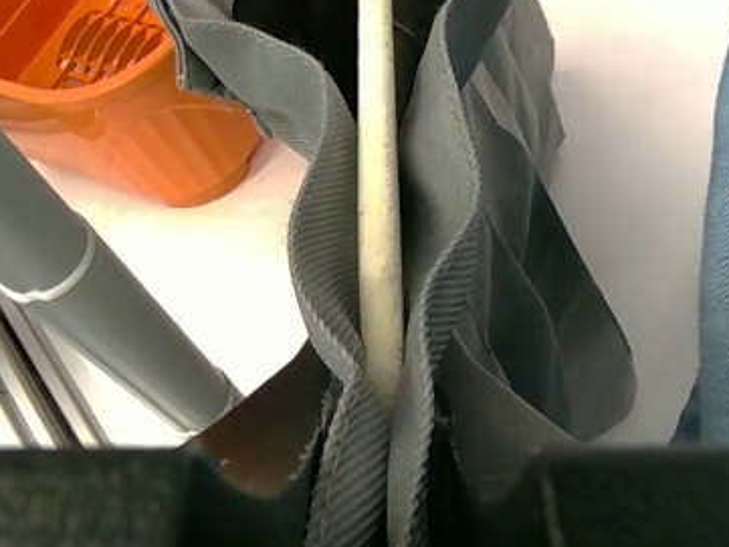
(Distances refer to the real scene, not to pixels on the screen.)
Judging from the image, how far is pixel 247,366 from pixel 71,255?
38.6 cm.

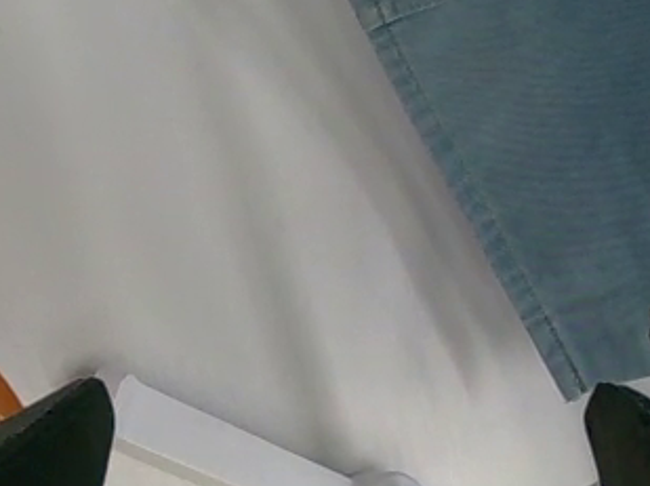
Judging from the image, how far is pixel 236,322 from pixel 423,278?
14.3 cm.

